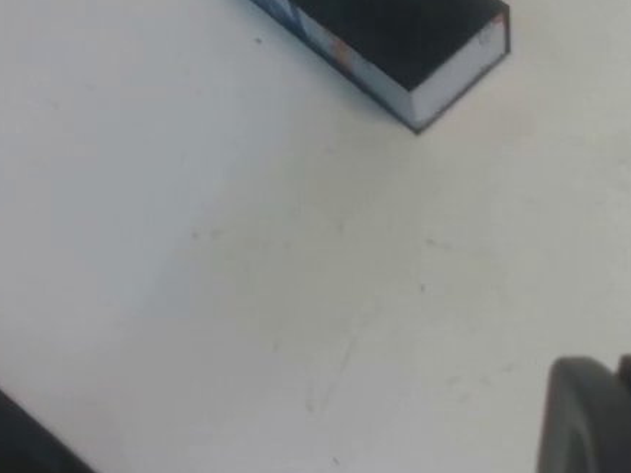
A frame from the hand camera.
**Could you estimate how far the case at pixel <362, 3> is from the camera? Round it.**
~19 in.

**If I'm looking through this camera, how far away is the spot at <476, 246>? Round it.**
~17 in.

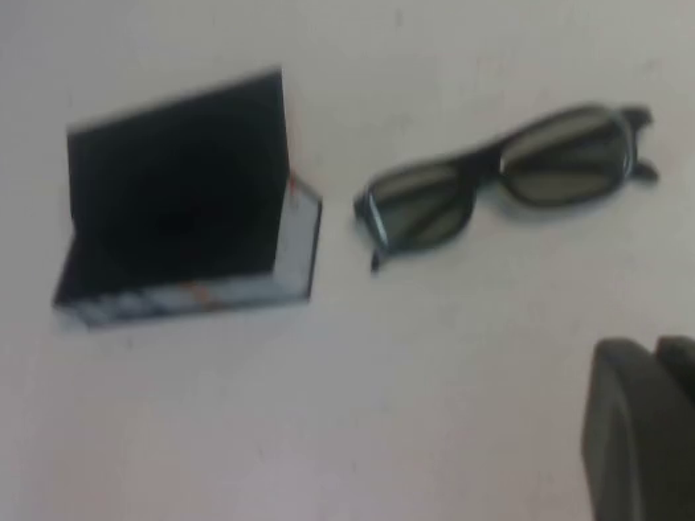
**Could you estimate how far the case at pixel <184, 204> is from the camera? Round it.**
~18 in.

**If I'm looking through this camera, how far away is the spot at <74, 503>? Round it.**
~19 in.

